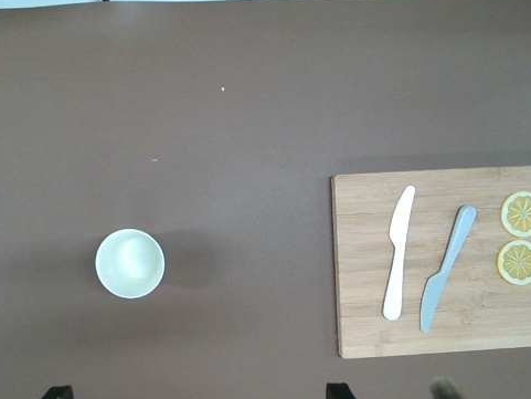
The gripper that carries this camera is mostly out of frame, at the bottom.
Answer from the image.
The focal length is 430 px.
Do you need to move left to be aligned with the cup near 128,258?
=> yep
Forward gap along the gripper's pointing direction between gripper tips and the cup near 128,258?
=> 38.7cm
